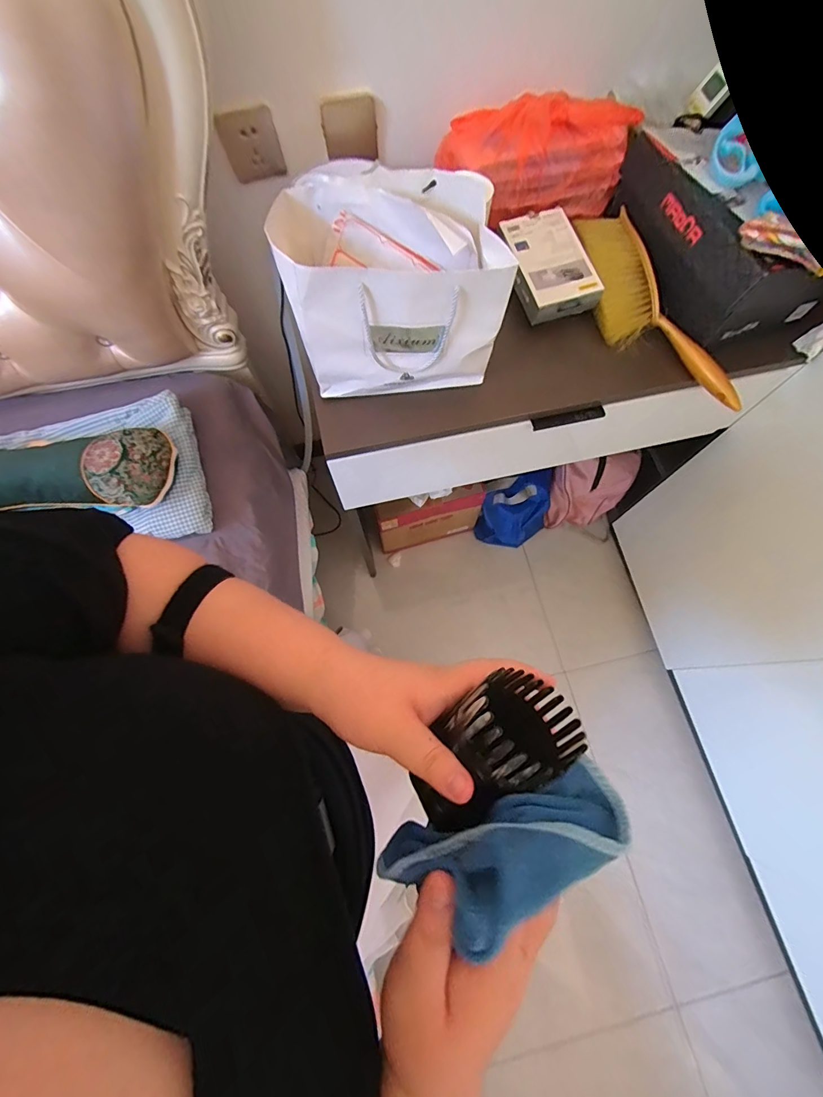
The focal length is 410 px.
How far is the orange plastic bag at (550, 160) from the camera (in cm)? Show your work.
Edges: (439, 144), (643, 121)
True size parallel to the image plane ≈ 33.2 cm
Size in the image = √((643 − 439)² + (144 − 121)²) = 205 px
Depth = focal length × true size / size in the image = 410 × 33.2 / 205 = 66.4 cm
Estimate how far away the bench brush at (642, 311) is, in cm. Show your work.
Edges: (617, 216), (738, 412)
True size parallel to the image plane ≈ 36.4 cm
Size in the image = √((738 − 617)² + (412 − 216)²) = 230 px
Depth = focal length × true size / size in the image = 410 × 36.4 / 230 = 64.9 cm
